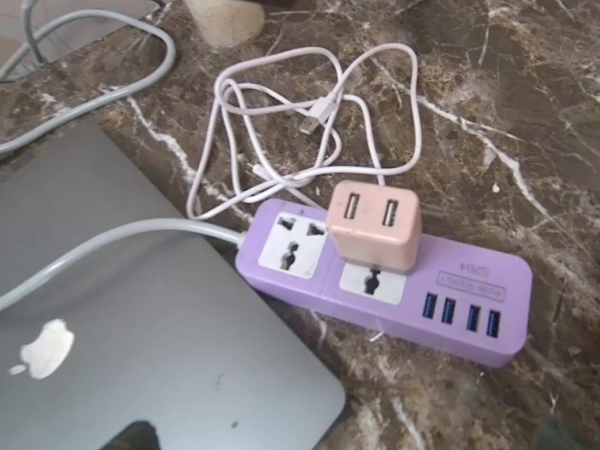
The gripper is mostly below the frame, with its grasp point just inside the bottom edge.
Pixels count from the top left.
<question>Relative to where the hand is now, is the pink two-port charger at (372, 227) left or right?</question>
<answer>right</answer>
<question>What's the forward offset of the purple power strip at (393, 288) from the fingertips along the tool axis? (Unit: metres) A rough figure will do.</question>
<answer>0.10 metres</answer>
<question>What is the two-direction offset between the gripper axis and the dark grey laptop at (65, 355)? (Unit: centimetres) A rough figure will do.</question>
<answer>left by 17 centimetres, down by 8 centimetres</answer>
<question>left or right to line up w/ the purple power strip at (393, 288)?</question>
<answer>right</answer>
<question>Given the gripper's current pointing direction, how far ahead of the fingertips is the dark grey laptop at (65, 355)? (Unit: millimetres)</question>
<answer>107 millimetres</answer>
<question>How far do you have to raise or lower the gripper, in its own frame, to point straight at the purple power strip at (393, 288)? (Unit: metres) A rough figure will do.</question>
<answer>down by 0.03 metres</answer>
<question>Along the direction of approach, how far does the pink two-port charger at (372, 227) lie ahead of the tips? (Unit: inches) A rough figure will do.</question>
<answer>4 inches</answer>
